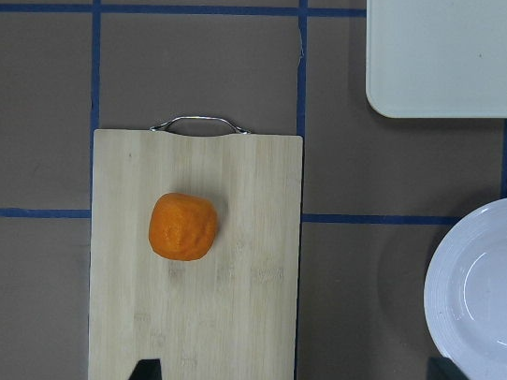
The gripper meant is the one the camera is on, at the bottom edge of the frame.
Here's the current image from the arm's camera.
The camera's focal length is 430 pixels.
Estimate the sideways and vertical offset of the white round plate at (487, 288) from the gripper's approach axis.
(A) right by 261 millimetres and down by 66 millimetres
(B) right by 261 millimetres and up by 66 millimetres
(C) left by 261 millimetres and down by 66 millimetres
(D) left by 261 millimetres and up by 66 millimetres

(A)

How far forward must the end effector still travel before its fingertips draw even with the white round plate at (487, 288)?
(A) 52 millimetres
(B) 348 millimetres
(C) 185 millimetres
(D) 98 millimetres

(B)

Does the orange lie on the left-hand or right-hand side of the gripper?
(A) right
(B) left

(B)

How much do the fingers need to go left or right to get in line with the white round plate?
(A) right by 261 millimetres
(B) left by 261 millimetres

(A)

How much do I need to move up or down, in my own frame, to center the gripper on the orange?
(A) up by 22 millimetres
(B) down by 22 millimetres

(A)

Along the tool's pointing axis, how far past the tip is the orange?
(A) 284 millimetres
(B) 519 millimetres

(A)

